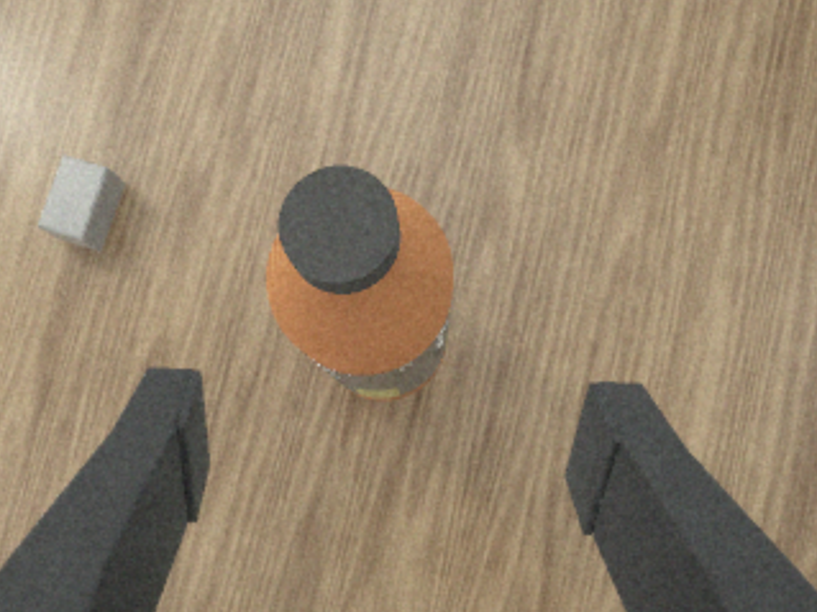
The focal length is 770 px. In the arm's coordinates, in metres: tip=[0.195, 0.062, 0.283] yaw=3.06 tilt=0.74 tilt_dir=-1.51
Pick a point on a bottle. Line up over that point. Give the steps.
Bottle: pixel (347, 257)
Where the gripper would land, going straight down: (416, 447)
Error right in the image ≈ -0.014 m
Error up in the image ≈ 0.043 m
Image right, in the arm's axes = (cos(yaw), sin(yaw)) = (cos(3.06), sin(3.06)) = (-0.997, 0.082)
Image up, in the arm's axes = (-sin(yaw), cos(yaw)) = (-0.082, -0.997)
Move = error right × image right + error up × image up = -0.014 × (-0.997, 0.082) + 0.043 × (-0.082, -0.997) = (0.010, -0.044) m
Target = tip + move = (0.195, 0.062) + (0.010, -0.044) = (0.205, 0.018) m
Length of the move = √(0.010² + (-0.044)²) = 0.045 m
Lined up before moving (within 0.02 m)? 0.045 ≥ 0.02, so no
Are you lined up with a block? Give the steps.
Block: pixel (80, 203)
Where the gripper would land, going straight down: (416, 447)
Error right in the image ≈ -0.161 m
Error up in the image ≈ 0.110 m
Image right, in the arm's axes = (cos(yaw), sin(yaw)) = (cos(3.06), sin(3.06)) = (-0.997, 0.082)
Image up, in the arm's axes = (-sin(yaw), cos(yaw)) = (-0.082, -0.997)
Move = error right × image right + error up × image up = -0.161 × (-0.997, 0.082) + 0.110 × (-0.082, -0.997) = (0.151, -0.123) m
Target = tip + move = (0.195, 0.062) + (0.151, -0.123) = (0.346, -0.061) m
Length of the move = √(0.151² + (-0.123)²) = 0.195 m
Lined up (within 0.02 m)? 0.195 ≥ 0.02, so no
